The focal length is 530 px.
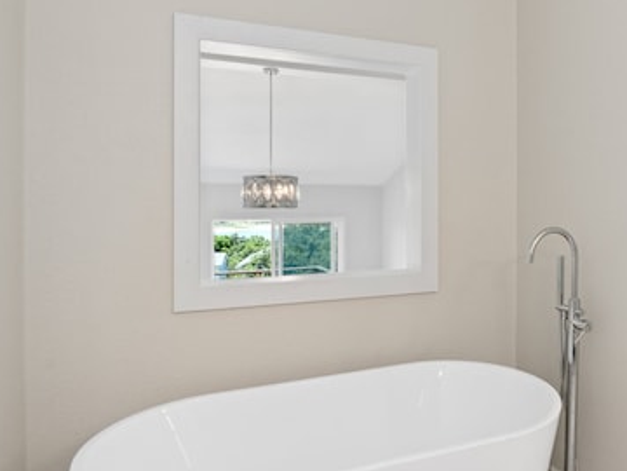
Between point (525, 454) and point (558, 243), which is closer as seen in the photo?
point (525, 454)

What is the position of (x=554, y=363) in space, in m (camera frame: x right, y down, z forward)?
(1.08, 0.58, 2.24)

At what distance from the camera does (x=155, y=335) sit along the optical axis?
2.10 metres

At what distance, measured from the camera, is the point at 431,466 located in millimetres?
1368

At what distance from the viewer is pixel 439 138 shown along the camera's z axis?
2.38m

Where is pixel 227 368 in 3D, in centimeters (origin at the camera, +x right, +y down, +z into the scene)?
(-32, 52, 218)

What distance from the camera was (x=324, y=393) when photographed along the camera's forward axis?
2054mm

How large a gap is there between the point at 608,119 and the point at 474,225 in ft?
2.58

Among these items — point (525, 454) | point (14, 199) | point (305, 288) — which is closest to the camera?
point (525, 454)

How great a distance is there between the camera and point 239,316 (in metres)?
2.19

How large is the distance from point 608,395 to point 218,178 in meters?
4.98

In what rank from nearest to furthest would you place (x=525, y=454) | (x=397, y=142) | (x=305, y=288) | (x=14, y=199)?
(x=525, y=454) < (x=14, y=199) < (x=305, y=288) < (x=397, y=142)

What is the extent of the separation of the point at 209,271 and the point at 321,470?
4.02 meters

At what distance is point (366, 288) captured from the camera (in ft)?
7.60

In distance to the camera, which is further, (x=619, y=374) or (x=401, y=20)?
(x=401, y=20)

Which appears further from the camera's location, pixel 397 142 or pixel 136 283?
pixel 397 142

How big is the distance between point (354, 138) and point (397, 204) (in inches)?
49.8

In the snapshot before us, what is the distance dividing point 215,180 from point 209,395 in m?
4.52

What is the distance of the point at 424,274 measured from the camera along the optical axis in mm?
2380

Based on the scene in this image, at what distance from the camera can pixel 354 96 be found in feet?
16.5

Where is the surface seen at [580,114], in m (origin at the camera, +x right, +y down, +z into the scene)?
(1.12, -0.51, 2.04)

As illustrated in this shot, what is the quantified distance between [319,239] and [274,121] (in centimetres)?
220

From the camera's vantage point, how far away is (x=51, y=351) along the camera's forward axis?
2.02m
